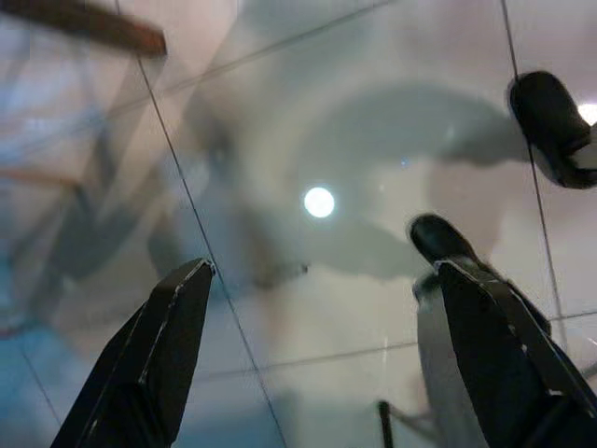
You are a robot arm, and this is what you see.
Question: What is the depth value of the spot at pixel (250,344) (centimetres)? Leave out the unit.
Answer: 77.4

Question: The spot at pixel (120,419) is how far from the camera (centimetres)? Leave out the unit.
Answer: 6.7

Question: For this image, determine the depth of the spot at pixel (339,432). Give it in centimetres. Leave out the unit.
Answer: 81.9

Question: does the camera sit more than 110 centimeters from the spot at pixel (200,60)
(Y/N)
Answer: N

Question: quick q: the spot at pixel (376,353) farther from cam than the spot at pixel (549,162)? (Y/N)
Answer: Y

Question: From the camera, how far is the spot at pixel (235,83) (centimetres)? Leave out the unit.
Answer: 64.2

